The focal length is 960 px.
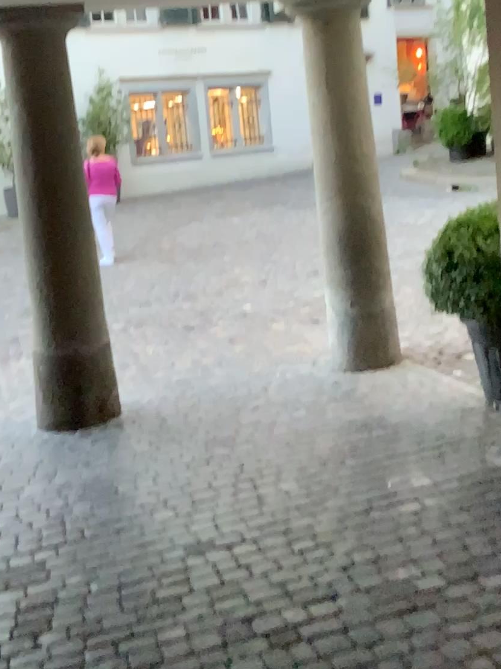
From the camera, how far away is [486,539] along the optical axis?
10.7 feet

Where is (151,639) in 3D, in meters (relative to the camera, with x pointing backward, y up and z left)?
(-2.88, -0.87, 0.28)

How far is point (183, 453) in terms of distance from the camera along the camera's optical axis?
15.0 feet

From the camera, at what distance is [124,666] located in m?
2.74

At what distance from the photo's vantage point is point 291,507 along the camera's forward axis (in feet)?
12.3

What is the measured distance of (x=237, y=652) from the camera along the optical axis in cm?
275

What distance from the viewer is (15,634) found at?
2.98 m

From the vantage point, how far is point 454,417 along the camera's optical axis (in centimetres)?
460

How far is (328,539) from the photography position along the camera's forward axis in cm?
342

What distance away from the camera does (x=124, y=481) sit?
4275 millimetres
